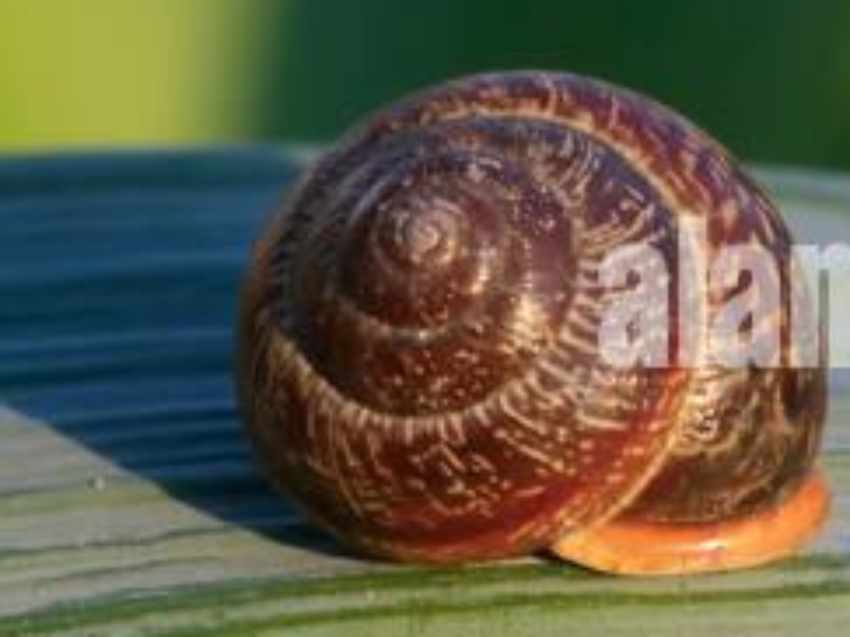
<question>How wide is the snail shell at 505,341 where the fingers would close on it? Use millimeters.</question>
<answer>21</answer>
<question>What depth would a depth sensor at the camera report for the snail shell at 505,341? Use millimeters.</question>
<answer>150</answer>
